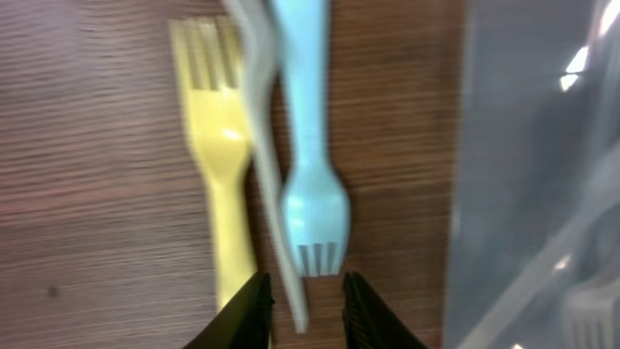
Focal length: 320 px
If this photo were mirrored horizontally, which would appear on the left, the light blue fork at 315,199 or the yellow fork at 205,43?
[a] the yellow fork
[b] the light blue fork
[b] the light blue fork
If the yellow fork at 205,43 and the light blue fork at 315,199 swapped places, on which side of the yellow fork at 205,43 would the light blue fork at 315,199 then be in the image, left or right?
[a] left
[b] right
[a] left
